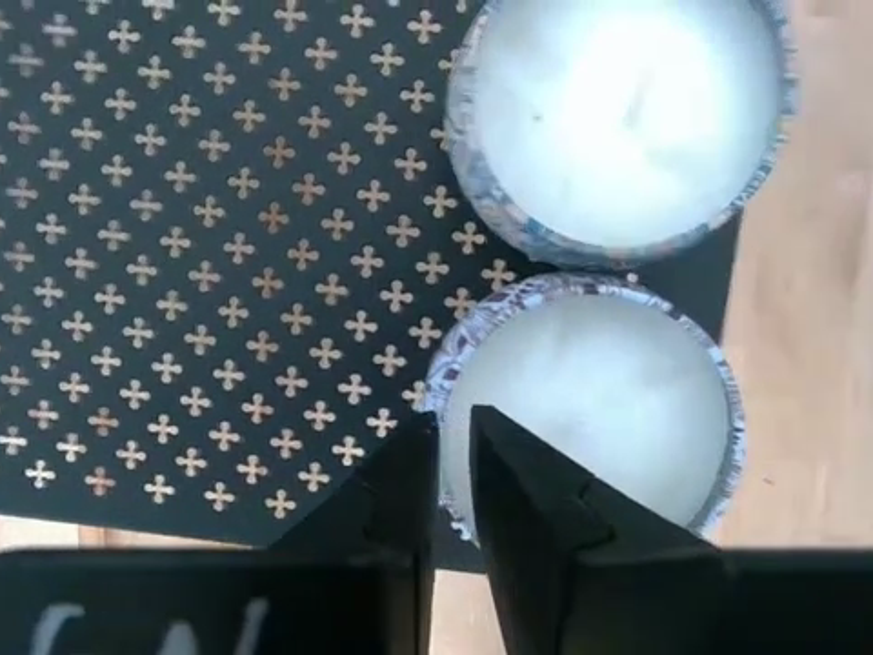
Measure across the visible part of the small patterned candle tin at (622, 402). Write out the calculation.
True span ≈ 5.8 cm
Endpoints: (422, 407), (739, 400)
Apparent span = √((739 - 422)² + (407 - 400)²) = 317 px
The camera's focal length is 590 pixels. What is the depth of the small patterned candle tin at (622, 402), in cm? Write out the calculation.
Depth = focal length × true span / apparent span = 590 × 5.8 / 317 = 10.8 cm
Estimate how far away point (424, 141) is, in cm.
13.7
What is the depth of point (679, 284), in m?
0.139
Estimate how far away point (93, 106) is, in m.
0.136
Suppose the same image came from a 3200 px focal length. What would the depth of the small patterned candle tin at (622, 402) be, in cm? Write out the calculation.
Depth = focal length × true span / apparent span = 3200 × 5.8 / 317 = 58.5 cm
